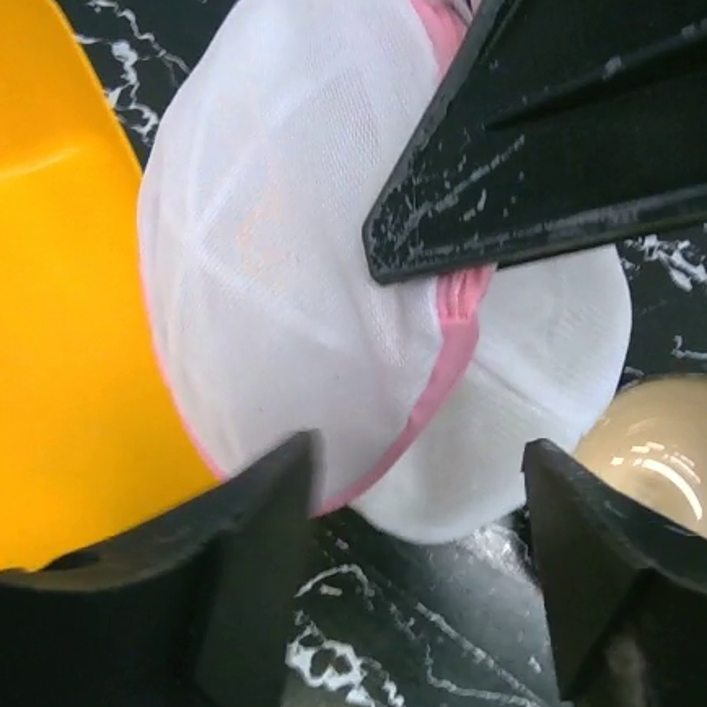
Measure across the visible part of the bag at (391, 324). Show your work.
Physical size ≈ 14.5 cm
Edges: (217, 33), (502, 511)
Size in the image = √((502 − 217)² + (511 − 33)²) = 557 px
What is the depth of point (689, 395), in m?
0.310
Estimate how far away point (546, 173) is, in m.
0.108
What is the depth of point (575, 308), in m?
0.179
